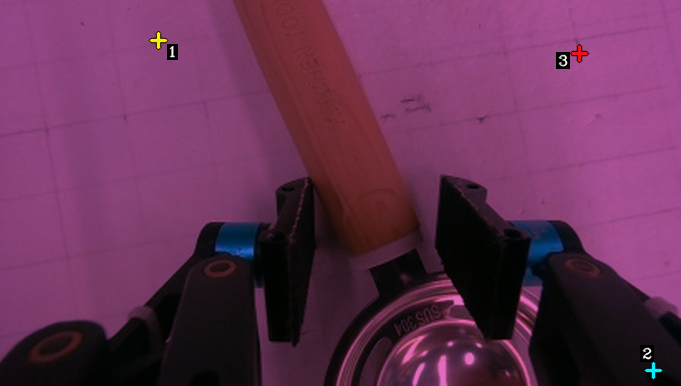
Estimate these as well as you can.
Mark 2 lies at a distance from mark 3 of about 103 mm.
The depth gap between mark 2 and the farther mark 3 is 69 mm.
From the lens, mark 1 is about 109 mm away.
